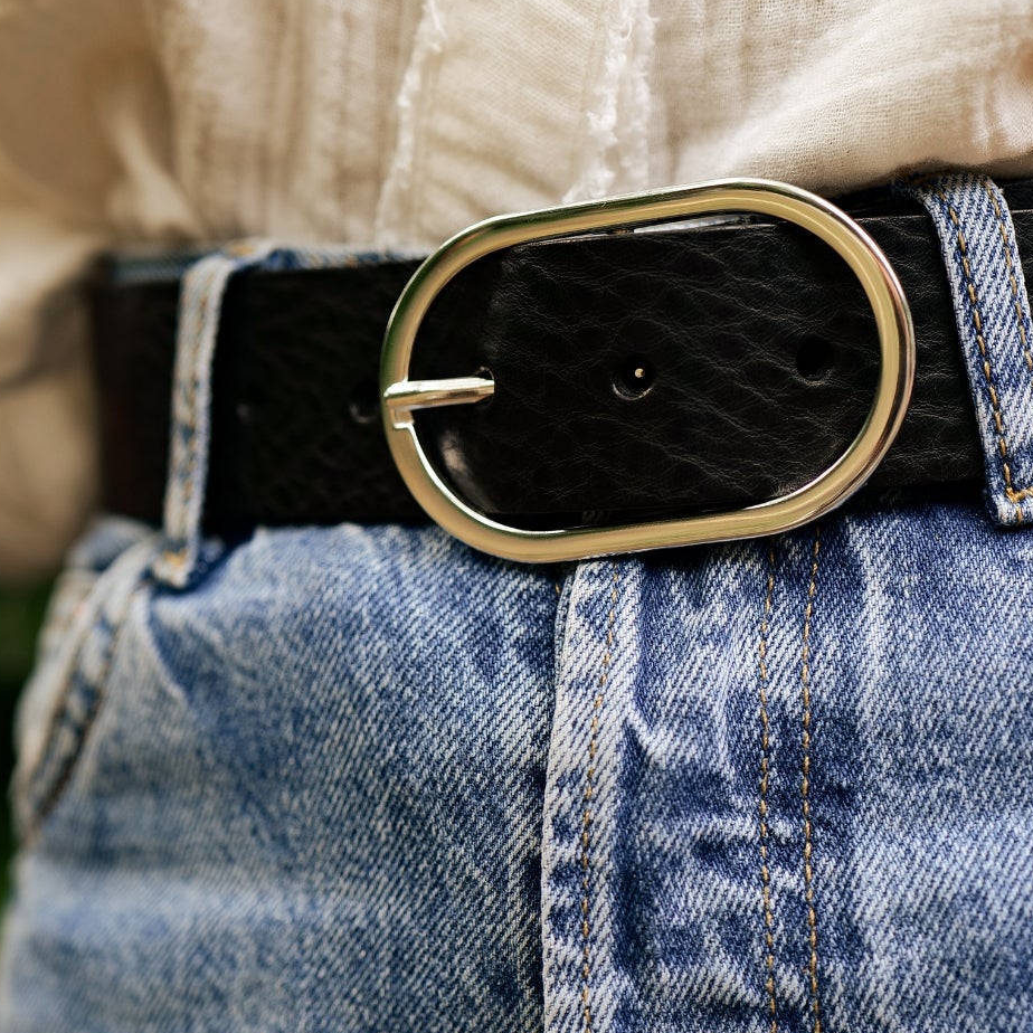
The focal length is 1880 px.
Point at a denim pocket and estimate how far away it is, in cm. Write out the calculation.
Location: (73, 664)
Endpoints: (19, 840), (122, 521)
Span in pixels = √((122 − 19)² + (840 − 521)²) = 335 px
Actual span ≈ 6.1 cm
Depth = focal length × actual span ÷ span in pixels = 1880 × 6.1 ÷ 335 = 34.2 cm
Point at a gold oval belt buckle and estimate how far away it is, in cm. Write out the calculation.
Location: (629, 217)
Endpoints: (385, 413), (915, 331)
Span in pixels = √((915 − 385)² + (413 − 331)²) = 536 px
Actual span ≈ 7.7 cm
Depth = focal length × actual span ÷ span in pixels = 1880 × 7.7 ÷ 536 = 27.0 cm
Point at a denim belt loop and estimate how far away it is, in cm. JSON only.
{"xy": [1000, 350], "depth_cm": 26.6}
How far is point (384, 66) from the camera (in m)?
0.313
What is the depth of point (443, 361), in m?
0.288
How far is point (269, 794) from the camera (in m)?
0.303
